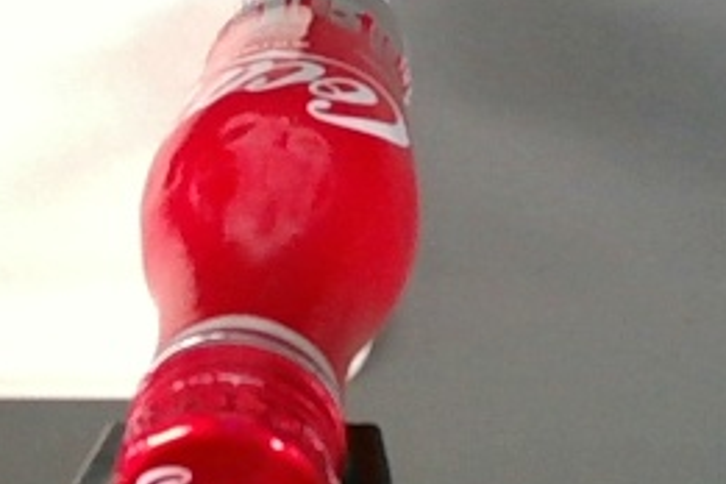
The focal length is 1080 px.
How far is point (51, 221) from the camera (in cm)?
42.7
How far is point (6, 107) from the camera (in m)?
0.417
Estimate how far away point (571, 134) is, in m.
0.387
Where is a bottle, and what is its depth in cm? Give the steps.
Pixel: (282, 196)
Edge pixels: (147, 264), (401, 292)
Size in pixels = √((401 - 147)² + (292 - 264)²) = 256 px
Real size ≈ 4.0 cm
Distance = focal length · real size / size in pixels = 1080 · 4.0 / 256 = 16.9 cm
